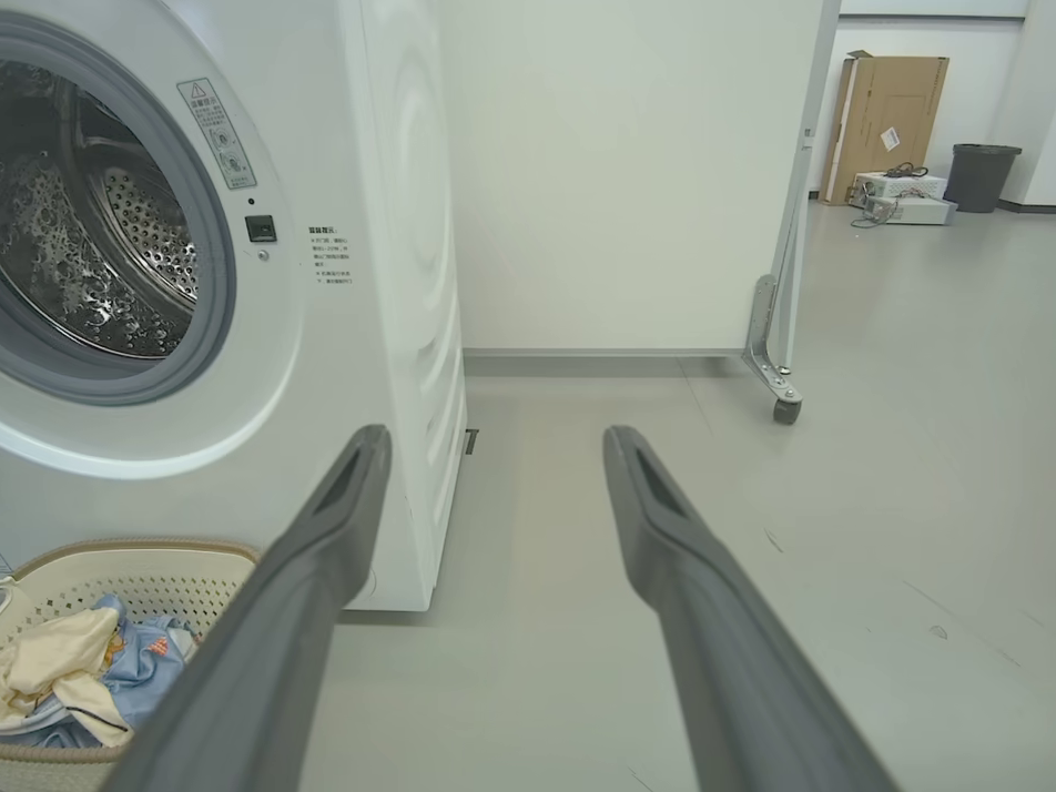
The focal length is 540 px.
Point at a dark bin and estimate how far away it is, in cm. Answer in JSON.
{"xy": [980, 176], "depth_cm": 223.9}
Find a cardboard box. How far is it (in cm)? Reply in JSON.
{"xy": [884, 121], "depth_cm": 238.7}
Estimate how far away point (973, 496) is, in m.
0.780
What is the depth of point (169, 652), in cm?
52.7
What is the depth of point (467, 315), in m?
1.083
